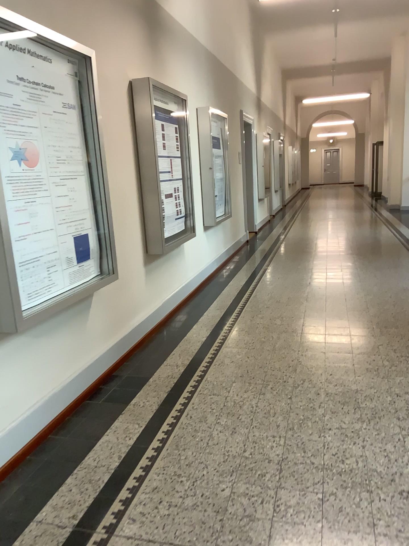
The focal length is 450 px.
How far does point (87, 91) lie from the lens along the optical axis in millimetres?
2916

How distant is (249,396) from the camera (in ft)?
9.50

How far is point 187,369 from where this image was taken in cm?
335

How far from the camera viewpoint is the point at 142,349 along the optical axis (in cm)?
380

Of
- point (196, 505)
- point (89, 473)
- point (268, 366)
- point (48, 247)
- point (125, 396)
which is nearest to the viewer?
point (196, 505)

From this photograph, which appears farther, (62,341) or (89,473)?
(62,341)

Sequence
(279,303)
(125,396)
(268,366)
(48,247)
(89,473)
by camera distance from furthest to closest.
1. (279,303)
2. (268,366)
3. (125,396)
4. (48,247)
5. (89,473)

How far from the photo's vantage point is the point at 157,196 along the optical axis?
405 cm

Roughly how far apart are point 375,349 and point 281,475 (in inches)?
67.1

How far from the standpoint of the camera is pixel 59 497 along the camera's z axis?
2.09m

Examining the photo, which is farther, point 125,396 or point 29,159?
point 125,396

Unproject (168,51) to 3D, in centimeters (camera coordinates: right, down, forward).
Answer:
(-37, -222, 460)

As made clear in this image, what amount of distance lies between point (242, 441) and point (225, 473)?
0.27 metres

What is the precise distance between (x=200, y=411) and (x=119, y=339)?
3.53 ft

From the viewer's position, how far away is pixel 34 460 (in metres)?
2.36

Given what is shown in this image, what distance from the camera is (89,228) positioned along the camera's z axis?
2943mm

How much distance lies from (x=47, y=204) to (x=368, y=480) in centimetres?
214

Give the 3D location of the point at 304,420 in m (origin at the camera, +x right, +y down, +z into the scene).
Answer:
(0.57, 0.85, 2.59)

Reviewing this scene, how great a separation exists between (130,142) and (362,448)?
2.70 m

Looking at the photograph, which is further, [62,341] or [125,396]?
[125,396]

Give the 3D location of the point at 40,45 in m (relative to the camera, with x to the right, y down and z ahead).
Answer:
(-0.88, -1.21, 2.44)

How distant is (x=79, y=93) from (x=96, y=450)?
83.4 inches

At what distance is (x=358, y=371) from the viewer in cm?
317
